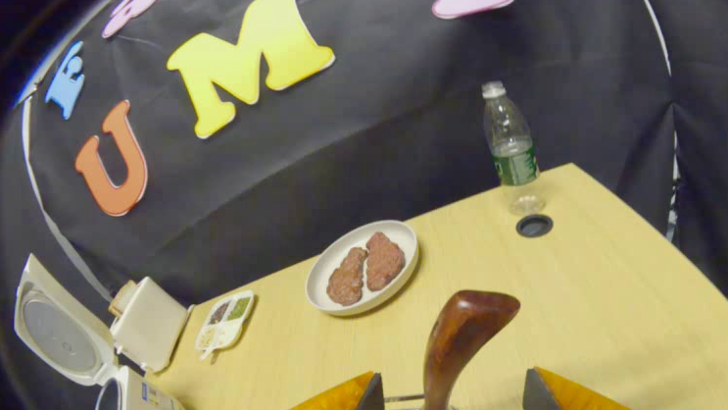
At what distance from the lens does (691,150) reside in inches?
17.49

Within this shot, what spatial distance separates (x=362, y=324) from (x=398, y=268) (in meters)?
0.11

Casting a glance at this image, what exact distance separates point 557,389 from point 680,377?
190 millimetres

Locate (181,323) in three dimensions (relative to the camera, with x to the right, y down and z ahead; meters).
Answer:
(-0.507, 0.308, 0.677)

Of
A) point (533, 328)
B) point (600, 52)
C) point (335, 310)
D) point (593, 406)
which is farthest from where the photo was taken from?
point (600, 52)

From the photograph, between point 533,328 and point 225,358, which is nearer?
point 533,328

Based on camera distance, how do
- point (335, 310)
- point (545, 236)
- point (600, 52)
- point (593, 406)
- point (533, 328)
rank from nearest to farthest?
point (593, 406) → point (533, 328) → point (545, 236) → point (335, 310) → point (600, 52)

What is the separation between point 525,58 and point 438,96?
0.660 feet

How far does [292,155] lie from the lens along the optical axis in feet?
2.13

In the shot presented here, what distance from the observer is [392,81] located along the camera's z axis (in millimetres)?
570

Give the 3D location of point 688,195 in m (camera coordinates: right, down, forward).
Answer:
(0.830, -0.081, 0.501)

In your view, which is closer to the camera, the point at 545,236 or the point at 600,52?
the point at 545,236

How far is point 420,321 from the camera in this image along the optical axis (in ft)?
1.14

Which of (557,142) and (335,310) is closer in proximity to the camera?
(335,310)

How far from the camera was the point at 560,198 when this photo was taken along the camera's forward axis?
1.347 feet

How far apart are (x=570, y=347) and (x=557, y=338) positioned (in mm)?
19

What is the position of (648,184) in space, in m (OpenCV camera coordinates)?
(0.697, -0.097, 0.558)

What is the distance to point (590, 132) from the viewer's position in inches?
21.25

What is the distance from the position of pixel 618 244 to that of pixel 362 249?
1.321ft

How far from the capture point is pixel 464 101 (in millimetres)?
566

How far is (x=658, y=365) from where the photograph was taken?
14.0 cm

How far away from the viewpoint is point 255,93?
2.008 ft

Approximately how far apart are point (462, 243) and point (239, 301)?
0.48 m
